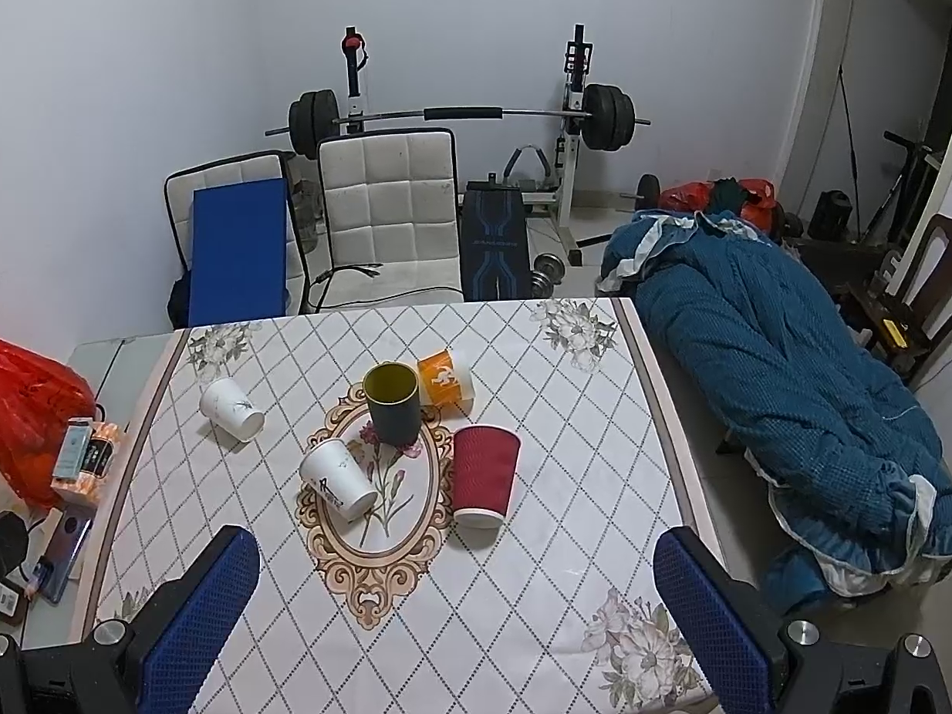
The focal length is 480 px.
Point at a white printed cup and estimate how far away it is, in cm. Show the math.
Position in the image: (332, 473)
Edge pixels: (314, 449), (363, 514)
Span in the image = √((363 - 314)² + (514 - 449)²) = 81 px
True span ≈ 10.1 cm
Distance from the camera = focal length × true span / span in the image = 480 × 10.1 / 81 = 59.9 cm
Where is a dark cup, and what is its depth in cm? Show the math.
Position in the image: (392, 386)
Edge pixels: (389, 362), (396, 447)
Span in the image = √((396 - 389)² + (447 - 362)²) = 85 px
True span ≈ 11.5 cm
Distance from the camera = focal length × true span / span in the image = 480 × 11.5 / 85 = 64.9 cm
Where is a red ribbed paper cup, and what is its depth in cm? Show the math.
Position in the image: (487, 452)
Edge pixels: (484, 527), (487, 425)
Span in the image = √((487 - 484)² + (527 - 425)²) = 102 px
True span ≈ 12.2 cm
Distance from the camera = focal length × true span / span in the image = 480 × 12.2 / 102 = 57.4 cm
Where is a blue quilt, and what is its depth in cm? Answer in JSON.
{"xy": [842, 442], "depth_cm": 92.9}
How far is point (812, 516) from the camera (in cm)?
91.8
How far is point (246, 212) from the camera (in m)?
1.19
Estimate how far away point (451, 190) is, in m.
1.30
